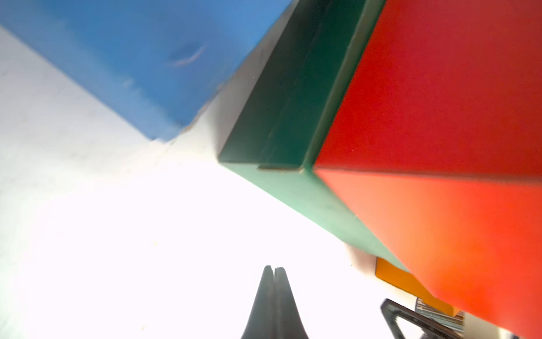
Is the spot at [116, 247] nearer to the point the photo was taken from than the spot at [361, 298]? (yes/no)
Yes.

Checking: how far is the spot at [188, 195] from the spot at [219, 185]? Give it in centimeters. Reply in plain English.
Best guess: 2.9 cm.

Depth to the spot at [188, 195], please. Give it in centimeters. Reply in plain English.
Somewhere near 17.2 cm.

